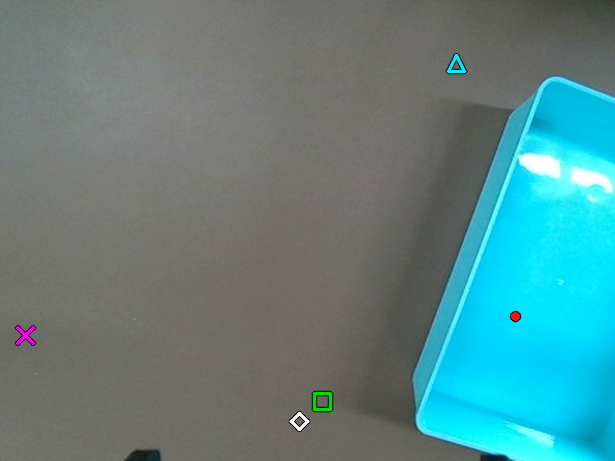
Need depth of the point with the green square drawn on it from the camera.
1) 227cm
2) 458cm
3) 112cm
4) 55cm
4
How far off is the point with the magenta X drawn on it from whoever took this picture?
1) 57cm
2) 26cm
1
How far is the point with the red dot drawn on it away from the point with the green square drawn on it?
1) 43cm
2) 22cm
2
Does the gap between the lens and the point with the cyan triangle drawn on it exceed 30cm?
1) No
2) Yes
2
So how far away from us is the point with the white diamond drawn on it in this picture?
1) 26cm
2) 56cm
2
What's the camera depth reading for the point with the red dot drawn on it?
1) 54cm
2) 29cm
1
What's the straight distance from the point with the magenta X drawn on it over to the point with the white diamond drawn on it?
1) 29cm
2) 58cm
1
